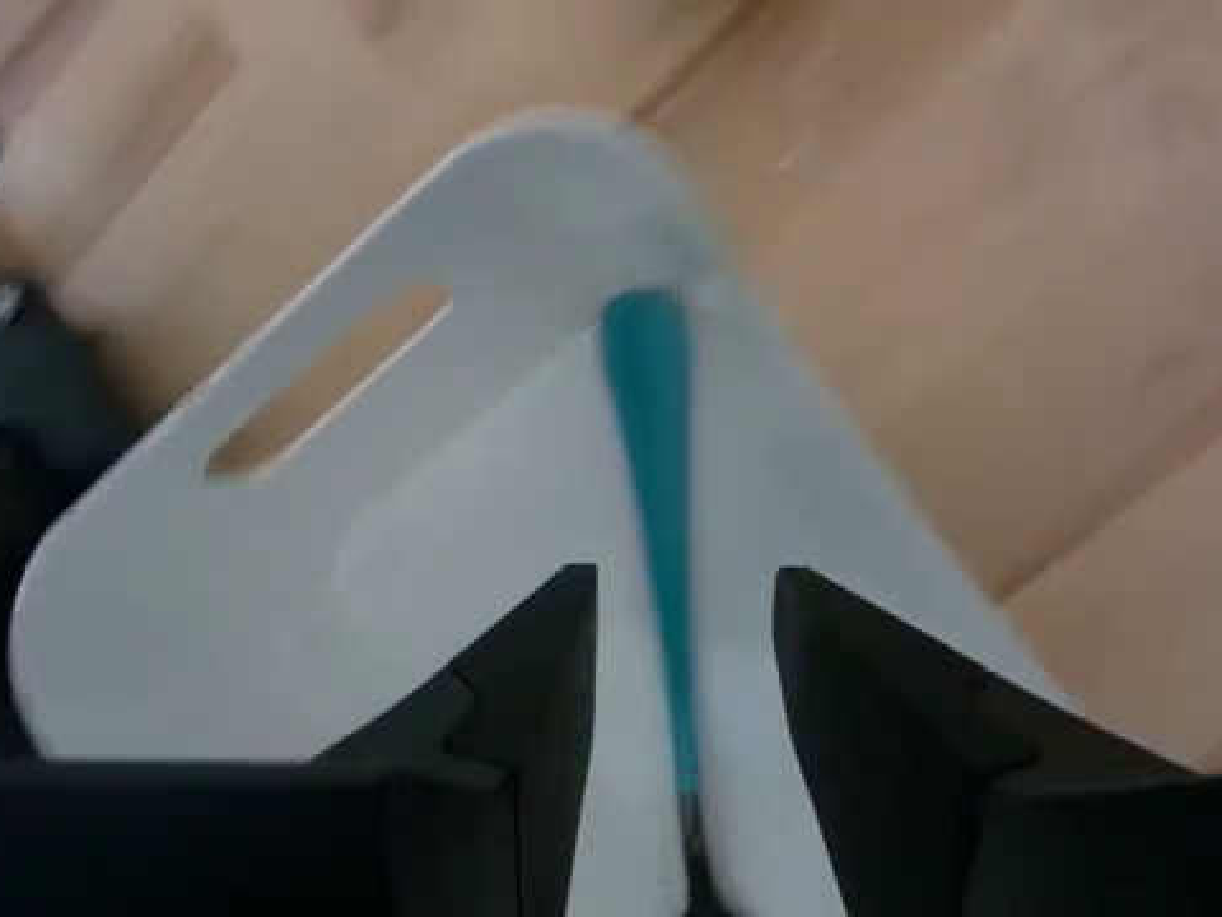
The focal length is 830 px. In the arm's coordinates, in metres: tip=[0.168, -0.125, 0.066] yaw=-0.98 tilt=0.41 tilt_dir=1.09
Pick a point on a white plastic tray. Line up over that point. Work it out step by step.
White plastic tray: pixel (426, 462)
Spot straight below the gripper: (739, 553)
Error right in the image ≈ -0.077 m
Error up in the image ≈ 0.022 m
Image right, in the arm's axes = (cos(yaw), sin(yaw)) = (cos(-0.98), sin(-0.98)) = (0.557, -0.830)
Image up, in the arm's axes = (-sin(yaw), cos(yaw)) = (0.830, 0.557)
Move = error right × image right + error up × image up = -0.077 × (0.557, -0.830) + 0.022 × (0.830, 0.557) = (-0.025, 0.076) m
Target = tip + move = (0.168, -0.125) + (-0.025, 0.076) = (0.143, -0.049) m
Length of the move = √((-0.025)² + 0.076²) = 0.080 m
Lined up before moving (within 0.02 m)? 0.080 ≥ 0.02, so no
